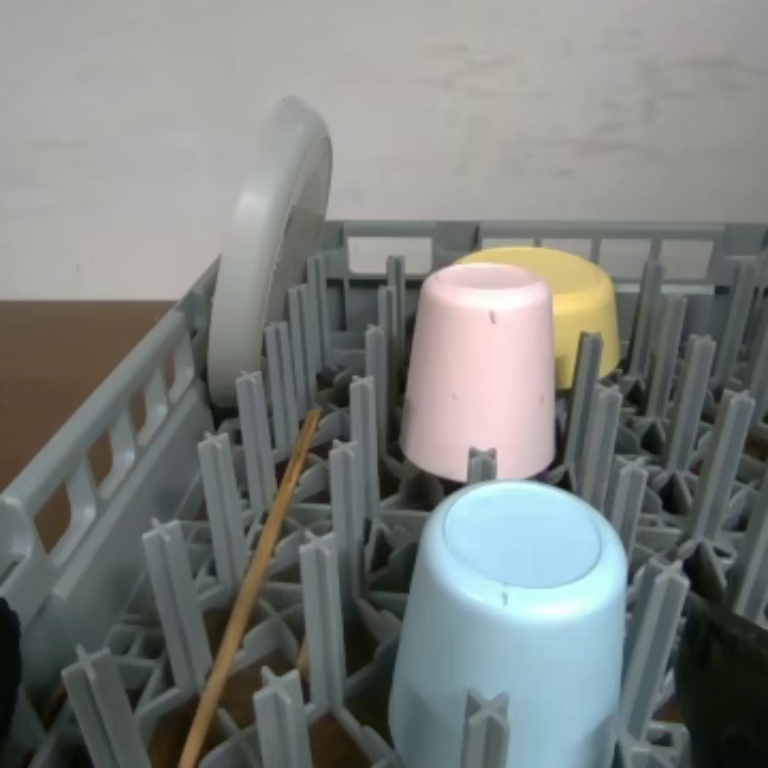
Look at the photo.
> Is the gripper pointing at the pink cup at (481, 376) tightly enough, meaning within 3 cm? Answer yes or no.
no
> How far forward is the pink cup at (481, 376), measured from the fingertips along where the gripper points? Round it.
20 cm
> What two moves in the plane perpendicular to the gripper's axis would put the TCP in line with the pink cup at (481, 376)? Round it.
right: 6 cm, down: 5 cm
